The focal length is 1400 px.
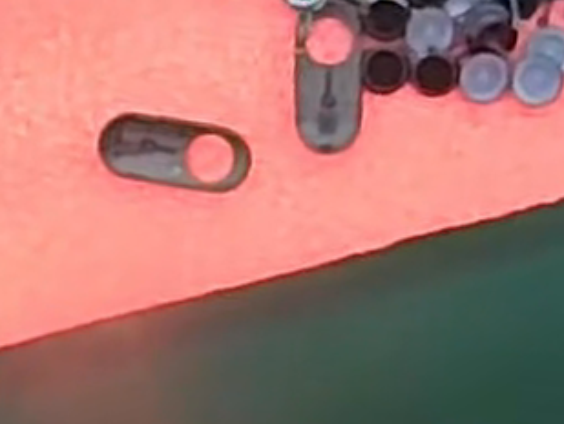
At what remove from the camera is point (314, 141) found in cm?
30.1

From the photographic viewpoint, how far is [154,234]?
0.302m

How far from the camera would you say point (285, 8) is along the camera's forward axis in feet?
0.981

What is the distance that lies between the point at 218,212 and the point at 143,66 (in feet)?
0.115

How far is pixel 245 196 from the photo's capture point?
30.2cm

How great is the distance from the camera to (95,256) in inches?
11.89

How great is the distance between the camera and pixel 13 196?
30.2cm

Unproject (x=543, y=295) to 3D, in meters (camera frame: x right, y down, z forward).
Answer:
(0.060, 0.019, 0.323)

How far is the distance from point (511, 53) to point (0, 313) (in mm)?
123

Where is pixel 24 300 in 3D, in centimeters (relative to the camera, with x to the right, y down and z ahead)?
(-5.6, 1.9, 30.3)

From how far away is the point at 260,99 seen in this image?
11.85 inches

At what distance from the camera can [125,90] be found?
30.1cm

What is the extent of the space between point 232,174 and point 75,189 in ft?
0.111

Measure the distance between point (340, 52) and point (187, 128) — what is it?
0.037 metres

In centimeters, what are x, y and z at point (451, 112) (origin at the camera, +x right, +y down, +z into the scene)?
(3.7, -2.1, 30.2)

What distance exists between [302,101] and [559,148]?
57 mm

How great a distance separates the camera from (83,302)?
302mm

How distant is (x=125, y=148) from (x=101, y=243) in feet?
0.070
